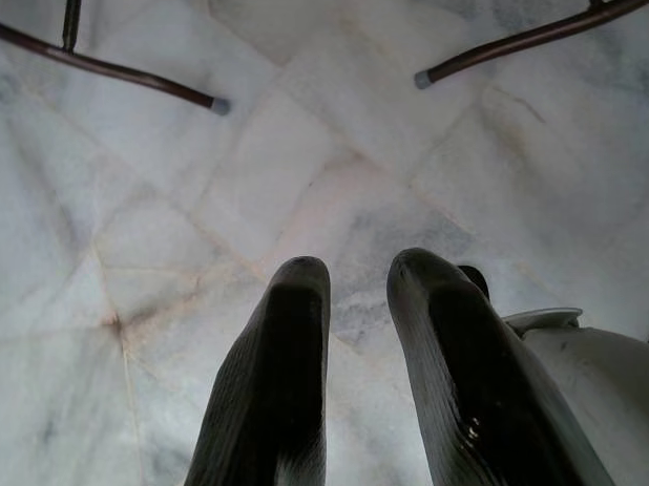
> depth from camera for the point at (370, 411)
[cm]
About 64.3 cm.
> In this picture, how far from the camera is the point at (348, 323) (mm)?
About 658 mm.
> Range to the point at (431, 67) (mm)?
About 660 mm.
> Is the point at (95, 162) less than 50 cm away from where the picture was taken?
No.
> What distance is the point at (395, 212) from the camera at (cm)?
About 66.2 cm.
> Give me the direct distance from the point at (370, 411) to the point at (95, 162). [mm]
About 627 mm.
